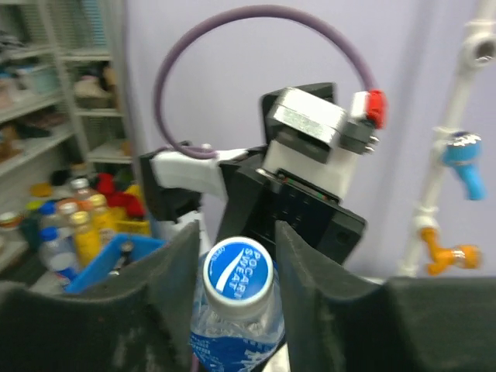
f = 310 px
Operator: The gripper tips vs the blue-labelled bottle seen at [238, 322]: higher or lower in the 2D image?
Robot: higher
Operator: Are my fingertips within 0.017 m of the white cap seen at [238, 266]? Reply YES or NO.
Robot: NO
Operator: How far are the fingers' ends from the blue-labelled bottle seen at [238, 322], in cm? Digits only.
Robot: 4.2
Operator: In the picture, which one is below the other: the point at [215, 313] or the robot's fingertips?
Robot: the point at [215, 313]
